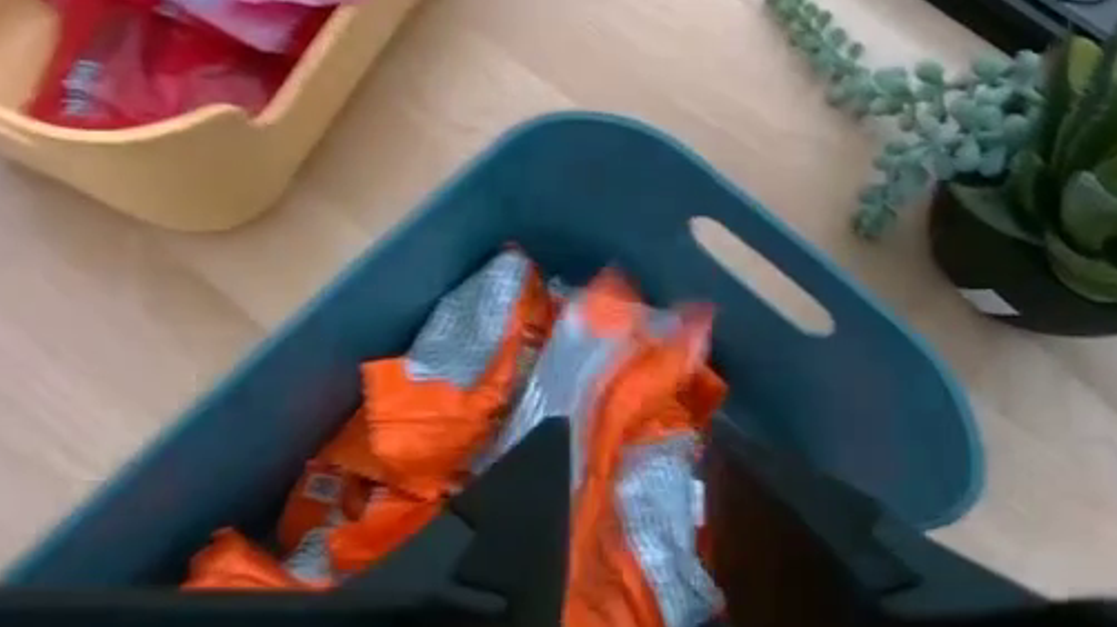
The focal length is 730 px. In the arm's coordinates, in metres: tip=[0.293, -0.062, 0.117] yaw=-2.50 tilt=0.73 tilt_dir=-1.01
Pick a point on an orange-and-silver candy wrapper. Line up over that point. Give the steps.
Orange-and-silver candy wrapper: at (626, 523)
Where the gripper would land: (589, 502)
Error right in the picture ≈ 0.010 m
Error up in the picture ≈ -0.005 m
Picture right, in the arm's axes = (cos(yaw), sin(yaw)) = (cos(-2.50), sin(-2.50)) = (-0.801, -0.598)
Picture up, in the arm's axes = (-sin(yaw), cos(yaw)) = (0.598, -0.801)
Move = error right * picture right + error up * picture up = 0.010 * (-0.801, -0.598) + (-0.005) * (0.598, -0.801) = (-0.011, -0.002) m
New position = tip + move = (0.293, -0.062) + (-0.011, -0.002) = (0.282, -0.064) m
Length of the move = sqrt((-0.011)^2 + (-0.002)^2) = 0.011 m
Already lined up (within 0.02 m)? 0.011 < 0.02, so yes
